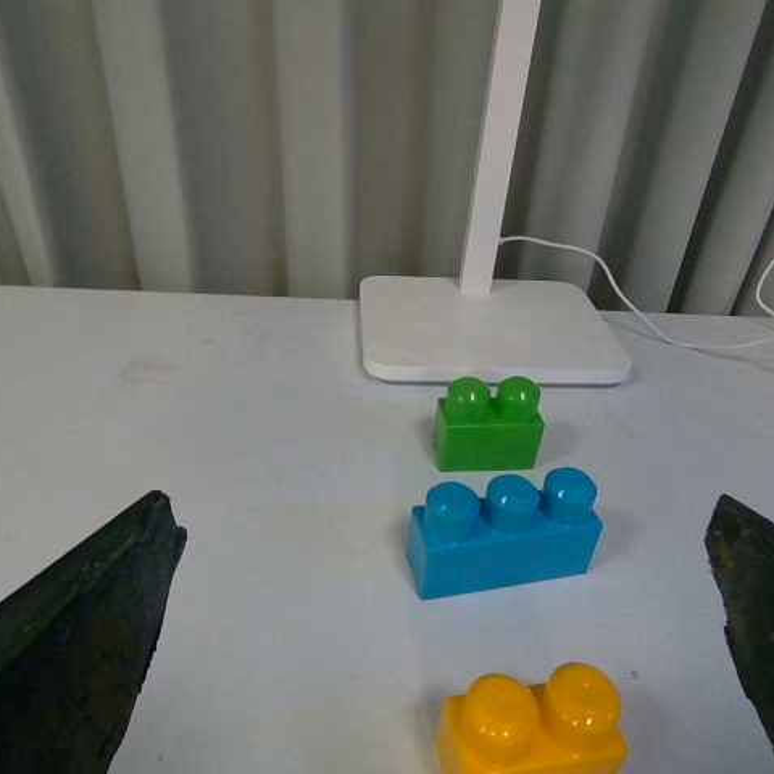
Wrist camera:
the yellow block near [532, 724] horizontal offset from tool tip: 4.4 cm to the right
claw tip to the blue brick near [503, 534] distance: 22.7 cm
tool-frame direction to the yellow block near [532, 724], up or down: down
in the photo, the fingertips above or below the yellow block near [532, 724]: above
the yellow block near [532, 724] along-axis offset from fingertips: 5.4 cm
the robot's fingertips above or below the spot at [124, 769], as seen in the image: above
